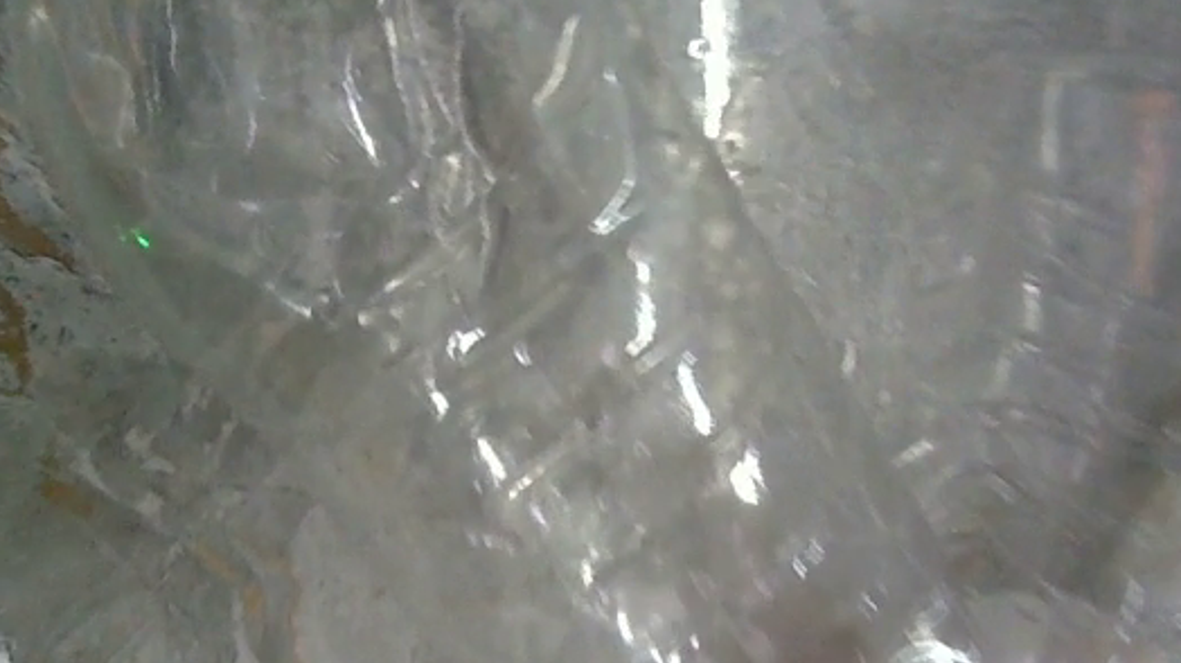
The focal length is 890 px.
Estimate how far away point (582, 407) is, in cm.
13.4
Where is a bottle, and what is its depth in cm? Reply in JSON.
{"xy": [375, 145], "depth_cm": 11.0}
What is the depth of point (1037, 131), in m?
0.147
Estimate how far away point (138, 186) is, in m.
0.102
